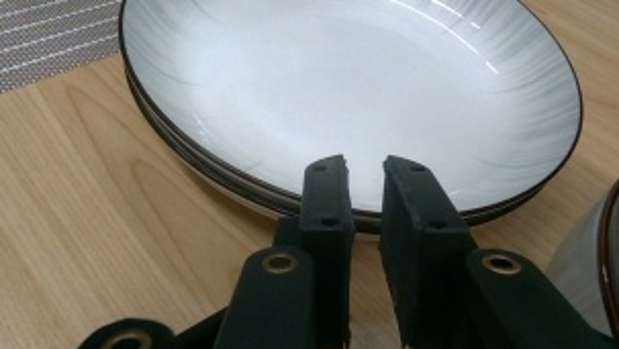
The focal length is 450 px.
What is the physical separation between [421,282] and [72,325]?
0.105 meters

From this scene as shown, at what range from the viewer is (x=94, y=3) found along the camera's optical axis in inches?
8.91

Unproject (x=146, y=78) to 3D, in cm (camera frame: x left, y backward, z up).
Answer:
(5.3, -14.5, 3.1)

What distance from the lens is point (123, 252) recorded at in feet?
0.475

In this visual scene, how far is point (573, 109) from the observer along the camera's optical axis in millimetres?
167

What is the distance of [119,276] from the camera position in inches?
5.49

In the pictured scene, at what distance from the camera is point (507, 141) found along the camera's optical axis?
0.585ft

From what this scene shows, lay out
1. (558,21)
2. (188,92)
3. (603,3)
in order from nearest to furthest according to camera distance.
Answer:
(188,92)
(558,21)
(603,3)

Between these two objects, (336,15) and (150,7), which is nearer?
(150,7)

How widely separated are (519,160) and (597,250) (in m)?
0.076

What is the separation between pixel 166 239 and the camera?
15.0 cm

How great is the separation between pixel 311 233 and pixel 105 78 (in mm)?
157

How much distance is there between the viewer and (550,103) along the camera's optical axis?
178 mm

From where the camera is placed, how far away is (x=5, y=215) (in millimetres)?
146

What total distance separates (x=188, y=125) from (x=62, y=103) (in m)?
0.066

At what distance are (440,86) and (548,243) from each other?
8.5 centimetres

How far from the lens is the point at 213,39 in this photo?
0.196 meters

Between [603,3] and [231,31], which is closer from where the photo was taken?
[231,31]

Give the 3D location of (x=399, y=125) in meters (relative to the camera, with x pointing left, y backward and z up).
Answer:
(-0.039, -0.191, 0.021)

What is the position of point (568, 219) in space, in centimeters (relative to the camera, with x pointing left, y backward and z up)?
(-10.9, -18.3, -1.9)

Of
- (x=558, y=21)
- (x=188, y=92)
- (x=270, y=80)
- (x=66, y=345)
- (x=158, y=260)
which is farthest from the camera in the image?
(x=558, y=21)

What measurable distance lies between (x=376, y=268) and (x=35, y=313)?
106 mm

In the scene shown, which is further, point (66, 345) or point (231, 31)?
point (231, 31)
